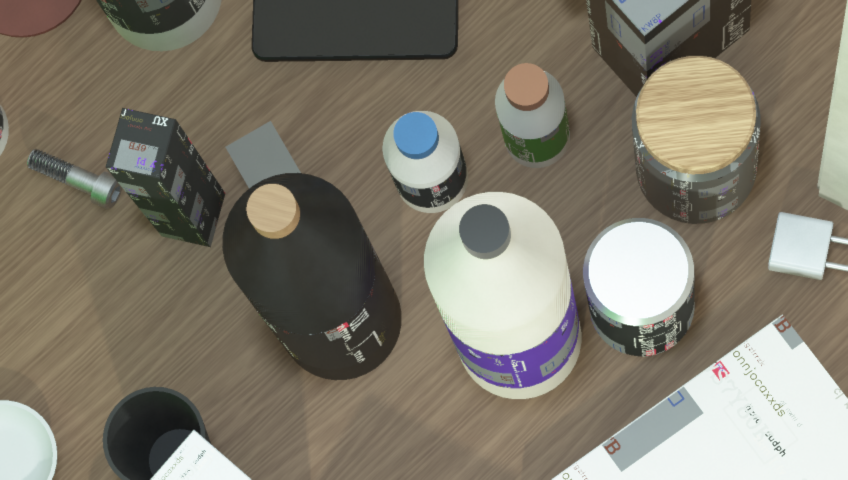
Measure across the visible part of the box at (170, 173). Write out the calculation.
True size ≈ 5.5 cm
Edges: (135, 202), (197, 152)
Apparent size = √((197 - 135)² + (202 - 152)²) = 80 px
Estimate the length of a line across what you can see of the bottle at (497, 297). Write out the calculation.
True size ≈ 8.6 cm
Edges: (439, 310), (570, 281)
Apparent size = √((570 - 439)² + (310 - 281)²) = 134 px
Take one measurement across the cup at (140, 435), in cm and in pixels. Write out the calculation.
True size ≈ 6.9 cm
Edges: (105, 456), (193, 405)
Apparent size = √((193 - 105)² + (456 - 405)²) = 102 px
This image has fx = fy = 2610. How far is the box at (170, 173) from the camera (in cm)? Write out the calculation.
Depth = focal length · true size / apparent size = 2610 · 5.5 / 80 = 179.4 cm
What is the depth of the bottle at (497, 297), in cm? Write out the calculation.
Depth = focal length · true size / apparent size = 2610 · 8.6 / 134 = 167.5 cm
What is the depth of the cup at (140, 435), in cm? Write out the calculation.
Depth = focal length · true size / apparent size = 2610 · 6.9 / 102 = 176.6 cm
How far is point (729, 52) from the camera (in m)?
1.880
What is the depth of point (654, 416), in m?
1.790
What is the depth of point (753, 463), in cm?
177.5
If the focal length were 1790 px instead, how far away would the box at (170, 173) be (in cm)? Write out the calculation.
Depth = focal length · true size / apparent size = 1790 · 5.5 / 80 = 123.1 cm
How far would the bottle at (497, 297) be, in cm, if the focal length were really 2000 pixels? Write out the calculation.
Depth = focal length · true size / apparent size = 2000 · 8.6 / 134 = 128.4 cm
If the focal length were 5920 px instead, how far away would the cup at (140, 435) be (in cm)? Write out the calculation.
Depth = focal length · true size / apparent size = 5920 · 6.9 / 102 = 400.5 cm
